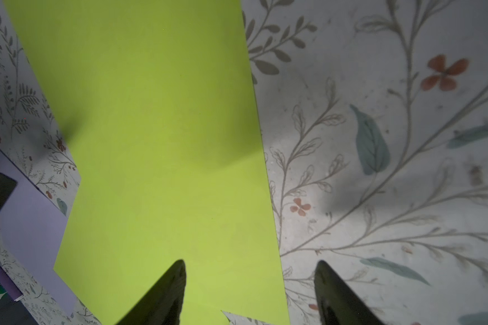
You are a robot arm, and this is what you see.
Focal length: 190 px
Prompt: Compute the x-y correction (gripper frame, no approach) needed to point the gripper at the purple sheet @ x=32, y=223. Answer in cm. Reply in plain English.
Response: To line the gripper up with the purple sheet @ x=32, y=223 in its own frame, it should move 34.8 centimeters left and 12.3 centimeters down.

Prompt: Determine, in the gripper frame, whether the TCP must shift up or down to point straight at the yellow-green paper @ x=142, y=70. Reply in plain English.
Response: In the tool frame, the vertical direction toward the yellow-green paper @ x=142, y=70 is up.

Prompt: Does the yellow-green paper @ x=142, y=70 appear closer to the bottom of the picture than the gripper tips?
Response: No.

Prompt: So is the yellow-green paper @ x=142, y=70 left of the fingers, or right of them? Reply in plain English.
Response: For alignment with the yellow-green paper @ x=142, y=70, the direction of travel is left.

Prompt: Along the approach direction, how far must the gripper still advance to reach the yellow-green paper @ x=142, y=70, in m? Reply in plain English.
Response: Only counting the approach direction, the yellow-green paper @ x=142, y=70 is forward of the fingertip plane by 0.081 meters.

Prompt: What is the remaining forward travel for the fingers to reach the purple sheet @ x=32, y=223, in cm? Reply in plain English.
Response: Projected onto the approach axis, the distance from the fingertips to the purple sheet @ x=32, y=223 comes to 15.9 centimeters.

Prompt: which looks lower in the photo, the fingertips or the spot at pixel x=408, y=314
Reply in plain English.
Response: The spot at pixel x=408, y=314 is lower in the photo.

